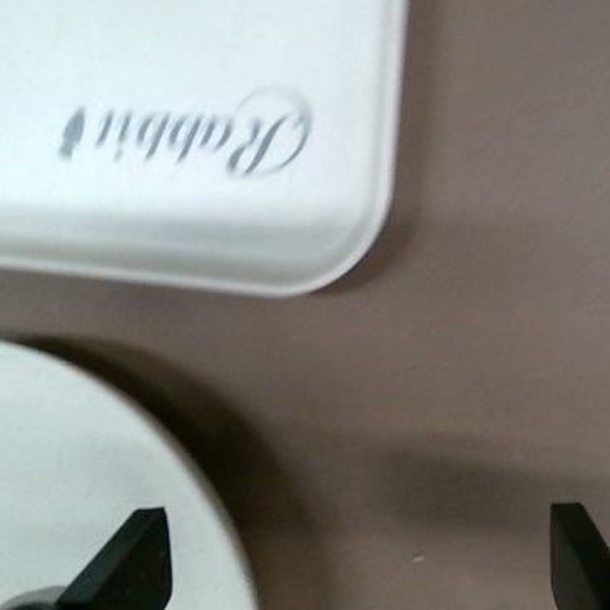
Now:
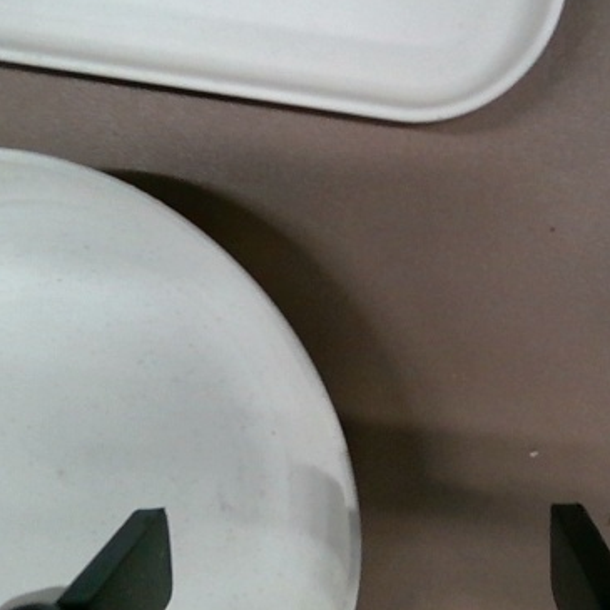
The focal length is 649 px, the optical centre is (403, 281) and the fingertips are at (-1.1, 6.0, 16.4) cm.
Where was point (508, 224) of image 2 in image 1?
[378, 364]
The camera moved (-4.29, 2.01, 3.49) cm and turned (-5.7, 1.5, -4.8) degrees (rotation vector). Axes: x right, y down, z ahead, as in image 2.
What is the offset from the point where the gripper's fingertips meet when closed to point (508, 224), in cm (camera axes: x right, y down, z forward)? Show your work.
Match in image 1: (378, 364)
Lens distortion: small
With the camera's turn undone = (378, 364) rotated by (5.7, -1.5, 4.8) degrees = (357, 296)
Shift in x = 357 - 508 = -151 px
Pixels from centre = 357 - 403 = -46 px
Depth = (focal length * move right - pixels from centre * move ahead) / shift = (649 * (-4.29) - (-46) * 3.49) / (-151) = (-2784.21 - (-160.54)) / (-151) = -2623.67 / (-151) = 17.4 cm
Right of the camera = (x - centre x) * depth / focal length = (508 - 403) * 17.4 / 649 = 2.8 cm
Down from the camera = (y - centre y) * depth / focal length = (224 - 281) * 17.4 / 649 = -1.5 cm
Offset = (right, down, depth) - fingertips = (2.8, -1.5, 17.4) - (-1.1, 6.0, 16.4) = (3.9, -7.5, 1.0) cm
Between the fingers? no
